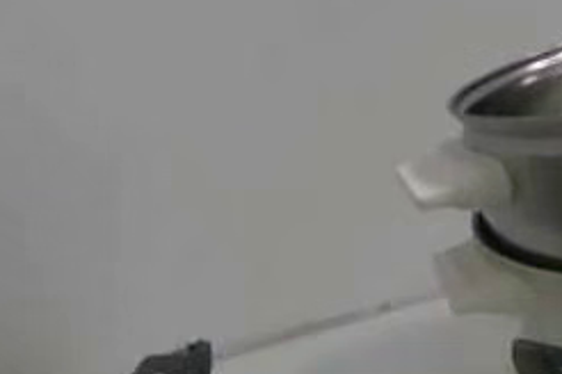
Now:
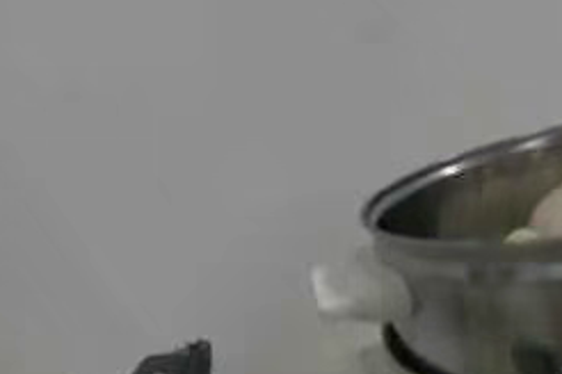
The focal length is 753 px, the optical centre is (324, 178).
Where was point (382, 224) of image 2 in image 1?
[472, 112]
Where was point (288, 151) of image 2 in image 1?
[360, 63]
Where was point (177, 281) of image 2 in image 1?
[253, 198]
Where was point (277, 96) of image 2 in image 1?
[346, 7]
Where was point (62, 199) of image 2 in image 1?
[138, 120]
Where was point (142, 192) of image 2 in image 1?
[215, 110]
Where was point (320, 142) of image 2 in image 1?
[392, 52]
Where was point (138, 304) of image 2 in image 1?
[216, 221]
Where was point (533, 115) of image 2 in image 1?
out of view
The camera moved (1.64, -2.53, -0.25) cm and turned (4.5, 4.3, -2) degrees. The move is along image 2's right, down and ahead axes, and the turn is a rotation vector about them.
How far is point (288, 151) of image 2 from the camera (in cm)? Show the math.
In image 1: (360, 63)
Lens distortion: small
Corrected for the turn = (360, 63) rotated by (-4.5, -4.3, 2) degrees = (306, 123)
Shift in y = 123 - 151 = -28 px
Pixels from centre = 123 - 178 = -55 px
Depth = (focal length · move down - pixels from centre · move ahead) / shift = (753 · (-2.53) - (-55) · (-0.25)) / (-28) = (-1905.09 - 13.75) / (-28) = -1918.84 / (-28) = 68.5 cm
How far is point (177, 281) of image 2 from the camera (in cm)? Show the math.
In image 1: (253, 198)
Lens distortion: small
Corrected for the turn = (253, 198) rotated by (-4.5, -4.3, 2) degrees = (193, 254)
Shift in y = 254 - 281 = -27 px
Pixels from centre = 254 - 178 = 76 px
Depth = (focal length · move down - pixels from centre · move ahead) / shift = (753 · (-2.53) - 76 · (-0.25)) / (-27) = (-1905.09 - (-19)) / (-27) = -1886.09 / (-27) = 69.9 cm
